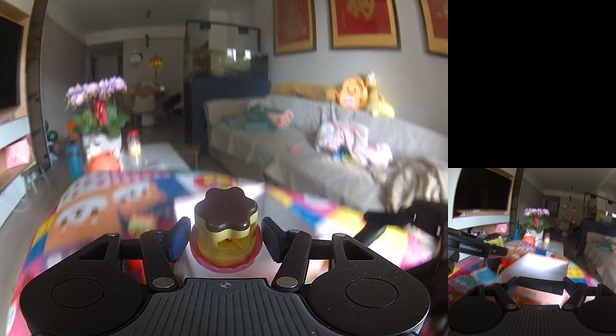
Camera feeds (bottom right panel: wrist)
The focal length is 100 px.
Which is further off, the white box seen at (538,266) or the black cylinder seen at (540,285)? The white box.
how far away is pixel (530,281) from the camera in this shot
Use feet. ~0.4 feet.
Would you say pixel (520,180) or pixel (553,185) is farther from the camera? Pixel (553,185).
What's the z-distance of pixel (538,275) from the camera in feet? ~1.3 feet.
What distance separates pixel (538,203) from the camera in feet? ~15.3 feet.
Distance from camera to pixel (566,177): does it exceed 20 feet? No.
